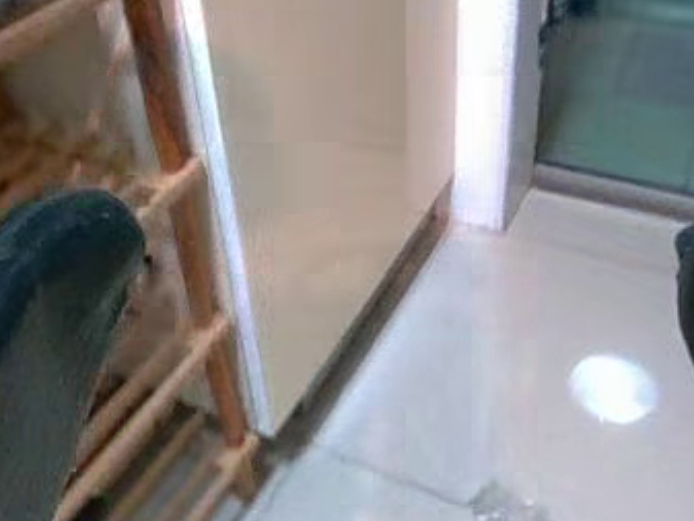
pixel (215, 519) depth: 94.3 centimetres
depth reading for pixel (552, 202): 132.0 centimetres
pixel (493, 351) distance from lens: 110.0 centimetres
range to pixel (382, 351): 111.5 centimetres
